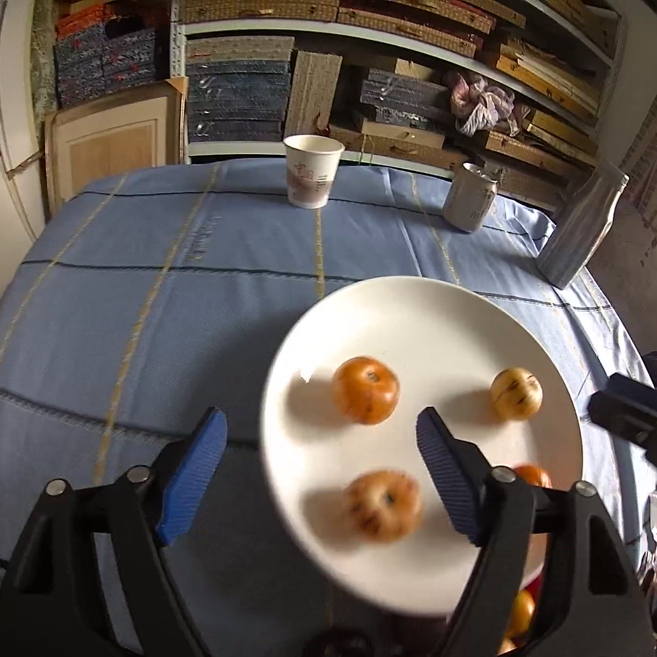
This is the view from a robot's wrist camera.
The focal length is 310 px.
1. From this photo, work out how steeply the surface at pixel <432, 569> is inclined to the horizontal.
Approximately 27°
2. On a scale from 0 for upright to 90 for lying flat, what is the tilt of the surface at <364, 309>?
Approximately 49°
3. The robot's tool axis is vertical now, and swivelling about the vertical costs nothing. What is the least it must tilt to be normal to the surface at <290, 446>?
Approximately 46°
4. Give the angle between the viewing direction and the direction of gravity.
Approximately 39°
